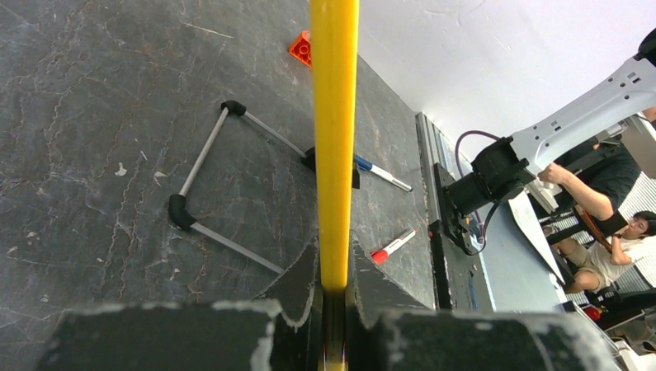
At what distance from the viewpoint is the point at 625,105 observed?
1.517 feet

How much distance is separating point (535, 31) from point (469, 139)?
28.1 cm

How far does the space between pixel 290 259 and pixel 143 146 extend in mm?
141

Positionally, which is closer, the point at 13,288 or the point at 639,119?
the point at 13,288

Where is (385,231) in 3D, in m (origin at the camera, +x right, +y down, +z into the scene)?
(0.071, 0.056, 0.437)

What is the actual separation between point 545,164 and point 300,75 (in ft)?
1.290

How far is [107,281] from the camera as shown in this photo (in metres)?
0.197

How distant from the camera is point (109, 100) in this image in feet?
0.859

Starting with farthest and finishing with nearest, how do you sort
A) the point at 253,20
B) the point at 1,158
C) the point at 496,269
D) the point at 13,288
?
the point at 496,269
the point at 253,20
the point at 1,158
the point at 13,288

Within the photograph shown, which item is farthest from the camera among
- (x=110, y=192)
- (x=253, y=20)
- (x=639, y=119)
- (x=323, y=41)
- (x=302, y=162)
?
(x=639, y=119)

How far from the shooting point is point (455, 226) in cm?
58.2

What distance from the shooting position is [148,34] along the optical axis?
0.330m

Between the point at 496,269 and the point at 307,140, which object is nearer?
the point at 307,140

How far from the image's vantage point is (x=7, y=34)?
0.236 metres

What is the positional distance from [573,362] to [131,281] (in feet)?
0.735

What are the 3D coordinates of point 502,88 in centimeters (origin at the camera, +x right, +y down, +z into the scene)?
(40.7, -22.6, 82.0)

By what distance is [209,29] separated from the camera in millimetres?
405

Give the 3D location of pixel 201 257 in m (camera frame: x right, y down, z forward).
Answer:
(-0.086, 0.049, 0.245)

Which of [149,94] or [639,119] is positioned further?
[639,119]

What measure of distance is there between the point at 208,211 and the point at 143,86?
0.386 ft

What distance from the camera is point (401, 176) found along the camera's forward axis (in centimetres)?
56.9

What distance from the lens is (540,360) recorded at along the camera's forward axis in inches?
1.20

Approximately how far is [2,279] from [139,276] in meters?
0.059
